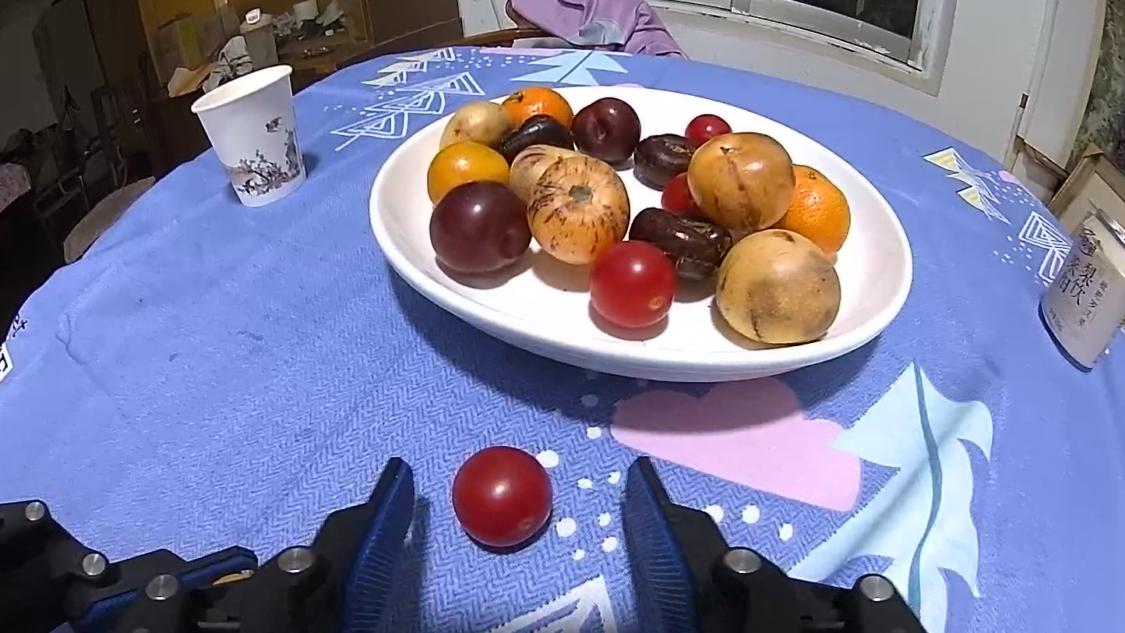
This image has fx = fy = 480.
Prompt: In terms of distance from the camera, is the red cherry tomato at pixel [502, 497] closer or farther than the purple cloth at pixel [597, 18]?
Response: closer

Prompt: Which direction, right or left, gets the red cherry tomato at pixel [502, 497] over to the white oval plate at pixel [675, 360]?
Response: right

Prompt: Find the paper cup in the image. Is the red cherry tomato at pixel [502, 497] to the right or left of it?
Response: right

Prompt: Moving the paper cup toward the purple cloth at pixel [597, 18]: is that a move to the left or to the right in this view?
Response: right

Prompt: Can you confirm whether the red cherry tomato at pixel [502, 497] is narrower than 67 millimeters? (yes/no)
Response: yes

Prompt: If the robot picked up the red cherry tomato at pixel [502, 497] and carried it to the paper cup, would that object end up farther from the camera or closer to it than where it started?
Response: farther

Prompt: Okay, so there's the paper cup. Is the white oval plate at pixel [675, 360] closer to the camera than that, or farther?
Response: closer

